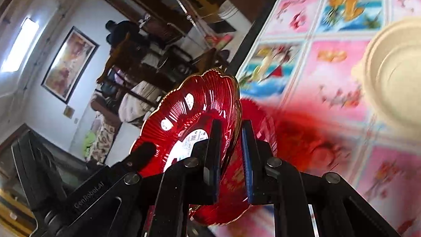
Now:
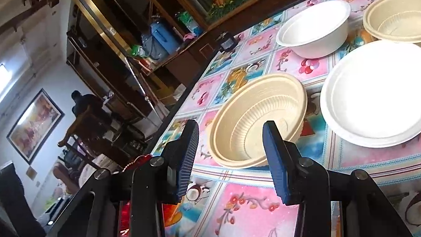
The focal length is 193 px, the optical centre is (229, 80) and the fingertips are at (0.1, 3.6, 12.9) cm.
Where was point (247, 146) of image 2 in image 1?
[394, 102]
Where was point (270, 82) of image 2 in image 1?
out of view
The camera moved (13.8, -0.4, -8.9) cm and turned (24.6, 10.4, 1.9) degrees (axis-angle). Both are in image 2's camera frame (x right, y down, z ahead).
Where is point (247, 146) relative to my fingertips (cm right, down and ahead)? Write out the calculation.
In image 1: (394, 102)
Lens distortion: too large to triangulate
Depth by eye ≈ 26.3 cm
Right of the camera ≈ 2.5 cm
Down from the camera ≈ 9.5 cm
From the fingertips = (right, down, depth) − fingertips = (2.5, 9.5, 26.3) − (0.1, 3.6, 12.9) = (2.4, 5.9, 13.4) cm
Is that point where the fingertips would close? no
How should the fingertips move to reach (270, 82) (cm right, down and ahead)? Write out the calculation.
In image 1: out of view, so can't triangulate
Depth by eye ≈ 27.5 cm
Right of the camera = (x − centre x) × depth / focal length = (270 − 229) × 27.5 / 193 = 5.8 cm
Down from the camera = (y − centre y) × depth / focal length = (82 − 80) × 27.5 / 193 = 0.3 cm
From the fingertips = (right, down, depth) − fingertips = (5.8, 0.3, 27.5) − (0.1, 3.6, 12.9) = (5.7, -3.3, 14.6) cm
Is that point where the fingertips would close? no
